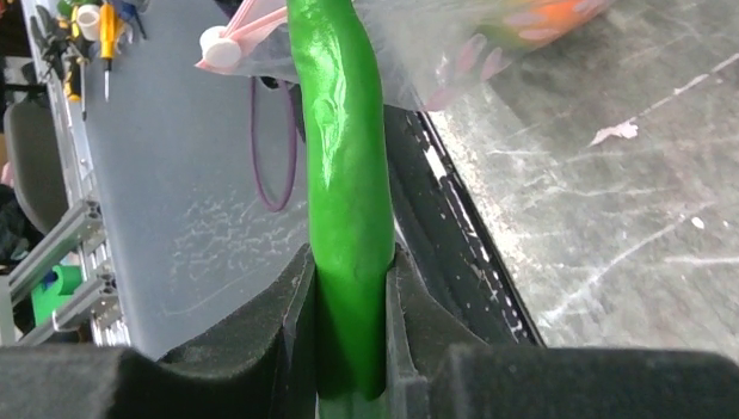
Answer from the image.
estimated depth of the surface at (295, 179)	54.8 cm.
the surface at (174, 43) depth from viewpoint	69.7 cm.
depth at the surface at (6, 308)	87.5 cm.
the surface at (503, 253) camera range	41.7 cm.
